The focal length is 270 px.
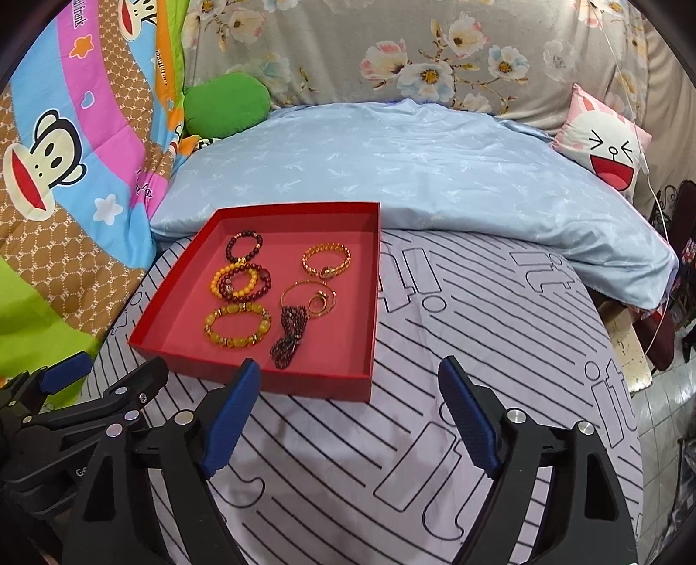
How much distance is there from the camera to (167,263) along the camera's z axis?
35.6 centimetres

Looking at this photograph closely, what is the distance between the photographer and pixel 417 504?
141 millimetres

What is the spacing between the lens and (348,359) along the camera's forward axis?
0.769 ft

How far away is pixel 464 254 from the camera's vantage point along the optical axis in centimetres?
32.4

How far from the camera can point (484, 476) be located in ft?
0.484

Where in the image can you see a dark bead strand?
[286, 337]

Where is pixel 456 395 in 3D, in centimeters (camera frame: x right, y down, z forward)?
(4.2, 4.3, 9.2)

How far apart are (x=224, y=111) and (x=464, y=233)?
0.863 m

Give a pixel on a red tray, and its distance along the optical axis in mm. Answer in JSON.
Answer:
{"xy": [173, 299], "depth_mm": 271}

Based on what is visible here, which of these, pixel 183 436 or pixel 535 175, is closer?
pixel 183 436

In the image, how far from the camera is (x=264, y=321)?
0.261 m

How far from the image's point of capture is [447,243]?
0.341 metres

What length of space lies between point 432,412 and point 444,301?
12.1 centimetres

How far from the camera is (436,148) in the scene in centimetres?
53.7

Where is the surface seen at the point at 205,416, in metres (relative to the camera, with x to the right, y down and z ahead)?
(-0.047, 0.044, 0.072)

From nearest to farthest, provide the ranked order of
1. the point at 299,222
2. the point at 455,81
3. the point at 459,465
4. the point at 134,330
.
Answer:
the point at 459,465 → the point at 134,330 → the point at 299,222 → the point at 455,81

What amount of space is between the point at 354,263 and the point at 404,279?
63 millimetres

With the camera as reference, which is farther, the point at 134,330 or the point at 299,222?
the point at 299,222

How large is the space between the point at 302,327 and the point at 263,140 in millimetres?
619

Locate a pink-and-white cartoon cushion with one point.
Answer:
(605,138)
